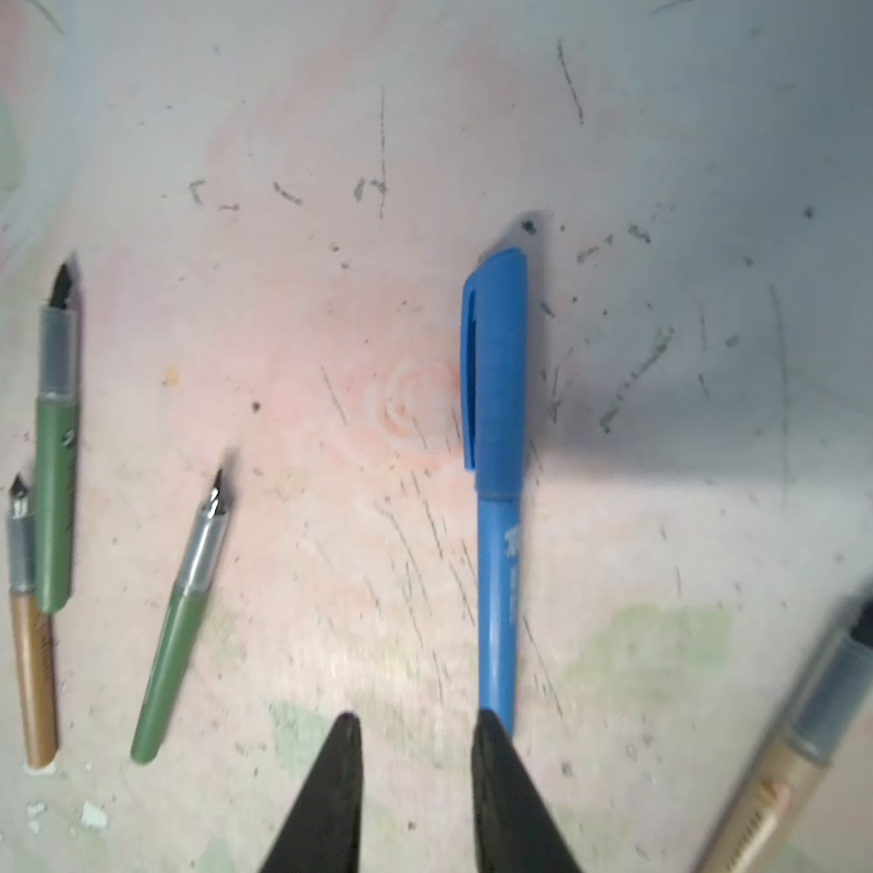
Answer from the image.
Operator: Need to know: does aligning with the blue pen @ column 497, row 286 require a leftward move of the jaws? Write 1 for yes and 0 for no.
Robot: 0
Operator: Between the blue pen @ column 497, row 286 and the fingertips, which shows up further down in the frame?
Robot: the fingertips
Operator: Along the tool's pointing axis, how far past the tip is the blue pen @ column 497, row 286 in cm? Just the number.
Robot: 6.1
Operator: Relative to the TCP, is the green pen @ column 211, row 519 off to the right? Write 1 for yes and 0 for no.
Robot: 0
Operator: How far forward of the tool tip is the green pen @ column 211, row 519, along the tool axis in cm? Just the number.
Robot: 7.3
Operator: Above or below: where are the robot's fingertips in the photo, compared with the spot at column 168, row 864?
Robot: above
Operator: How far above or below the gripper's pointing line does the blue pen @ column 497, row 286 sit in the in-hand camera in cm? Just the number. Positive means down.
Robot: -6.8
